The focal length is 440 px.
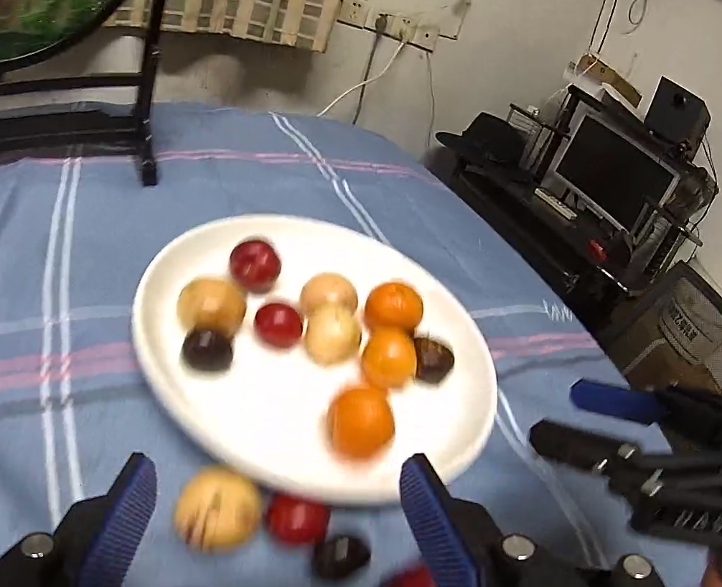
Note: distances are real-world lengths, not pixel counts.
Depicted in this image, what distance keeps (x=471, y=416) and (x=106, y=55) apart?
1.10m

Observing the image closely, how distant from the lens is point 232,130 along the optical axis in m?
0.57

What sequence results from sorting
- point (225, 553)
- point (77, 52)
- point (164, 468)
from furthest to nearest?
1. point (77, 52)
2. point (164, 468)
3. point (225, 553)

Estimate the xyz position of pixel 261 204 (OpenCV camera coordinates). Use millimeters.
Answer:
(-100, -93, 442)

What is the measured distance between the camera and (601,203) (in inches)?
53.24

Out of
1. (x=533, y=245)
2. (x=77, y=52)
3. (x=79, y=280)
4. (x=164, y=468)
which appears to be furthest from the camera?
(x=533, y=245)

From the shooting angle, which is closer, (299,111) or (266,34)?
(266,34)

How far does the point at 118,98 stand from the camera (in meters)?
0.92

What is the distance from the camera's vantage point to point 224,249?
33.2 centimetres

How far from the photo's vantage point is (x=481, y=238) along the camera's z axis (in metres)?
0.56

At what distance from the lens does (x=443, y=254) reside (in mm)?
480

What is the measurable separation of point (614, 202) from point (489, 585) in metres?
1.55

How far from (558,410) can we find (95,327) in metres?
0.38

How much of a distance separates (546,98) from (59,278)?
1.78 meters

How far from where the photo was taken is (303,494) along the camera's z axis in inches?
7.73

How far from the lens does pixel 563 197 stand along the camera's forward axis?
1.52m

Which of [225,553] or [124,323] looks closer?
[225,553]

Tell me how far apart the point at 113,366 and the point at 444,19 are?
138.4cm

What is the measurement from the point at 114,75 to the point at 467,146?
1.10m

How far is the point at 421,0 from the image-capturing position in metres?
1.11

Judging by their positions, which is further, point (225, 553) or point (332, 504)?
point (332, 504)

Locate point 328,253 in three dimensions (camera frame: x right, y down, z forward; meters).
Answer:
(-0.028, -0.035, 0.386)

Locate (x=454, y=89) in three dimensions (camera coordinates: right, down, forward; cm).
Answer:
(33.7, -68.2, 135.3)
